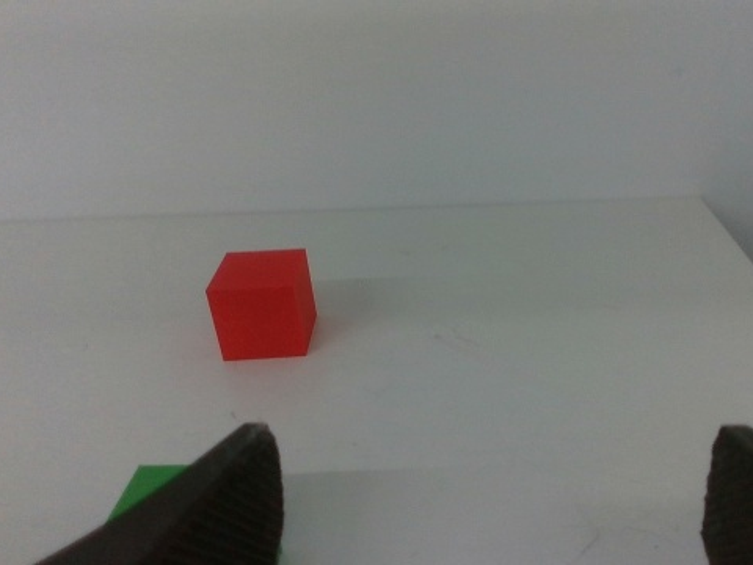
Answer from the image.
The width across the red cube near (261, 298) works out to 6 cm.
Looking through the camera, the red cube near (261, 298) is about 43 cm away.
